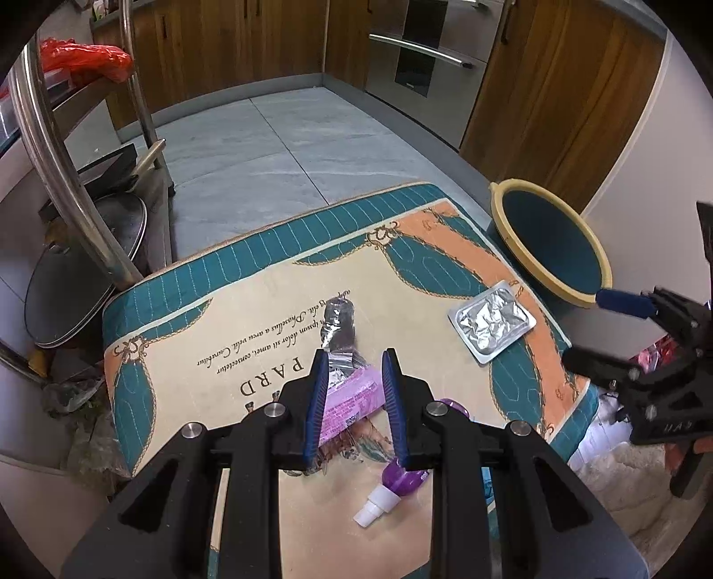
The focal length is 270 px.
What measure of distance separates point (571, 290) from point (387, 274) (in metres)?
0.25

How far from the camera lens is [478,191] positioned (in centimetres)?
74.4

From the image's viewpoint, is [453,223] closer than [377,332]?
No

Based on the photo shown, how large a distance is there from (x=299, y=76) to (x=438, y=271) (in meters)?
1.52

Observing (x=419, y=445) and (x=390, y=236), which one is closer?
(x=419, y=445)

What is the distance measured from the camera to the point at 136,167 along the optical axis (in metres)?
0.41

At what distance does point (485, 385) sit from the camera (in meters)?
0.24

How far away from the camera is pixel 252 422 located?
0.07m

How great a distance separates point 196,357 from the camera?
22.7cm

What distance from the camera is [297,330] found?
0.26 m

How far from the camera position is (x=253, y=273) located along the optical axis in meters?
0.28

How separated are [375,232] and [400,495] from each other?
28.2 centimetres

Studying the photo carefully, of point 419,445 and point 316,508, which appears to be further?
point 316,508

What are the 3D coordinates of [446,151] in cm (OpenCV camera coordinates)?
(31.0, -46.7, 78.1)

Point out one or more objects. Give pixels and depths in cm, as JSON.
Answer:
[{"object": "pink wrapper", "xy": [352, 401], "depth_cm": 18.8}, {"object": "silver torn strip", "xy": [339, 320], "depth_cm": 25.7}, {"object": "cushion", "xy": [178, 289], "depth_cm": 25.9}]

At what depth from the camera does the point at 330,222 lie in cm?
32.8

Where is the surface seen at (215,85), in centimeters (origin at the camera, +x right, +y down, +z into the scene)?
(-71.1, -107.7, 98.1)

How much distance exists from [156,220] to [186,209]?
199 millimetres
